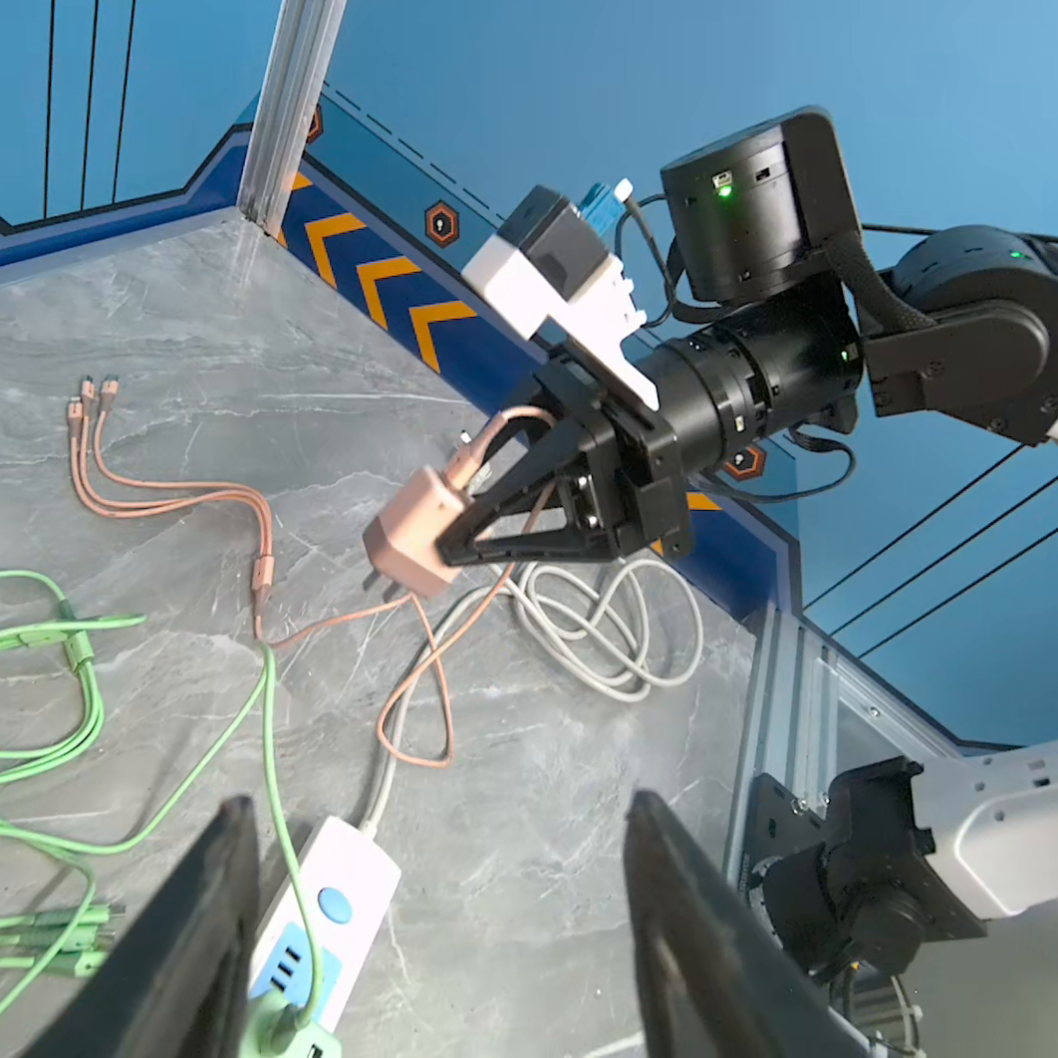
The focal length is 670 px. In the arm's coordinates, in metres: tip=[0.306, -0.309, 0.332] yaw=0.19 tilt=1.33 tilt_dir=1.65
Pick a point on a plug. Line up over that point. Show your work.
Plug: pixel (411, 531)
Going straight down, the gripper lands: below the picture
Offset right in the picture ~ 0.039 m
Offset up in the picture ~ 0.160 m
Picture right, in the arm's axes = (cos(yaw), sin(yaw)) = (cos(0.19), sin(0.19)) = (0.982, 0.189)
Picture up, in the arm's axes = (-sin(yaw), cos(yaw)) = (-0.189, 0.982)
Move = offset right * picture right + offset up * picture up = 0.039 * (0.982, 0.189) + 0.160 * (-0.189, 0.982) = (0.008, 0.164) m
Target = tip + move = (0.306, -0.309) + (0.008, 0.164) = (0.314, -0.145) m
Distance to move = sqrt(0.008**2 + 0.164**2) = 0.164 m
Already lined up (within 0.02 m)? 0.164 >= 0.02, so no
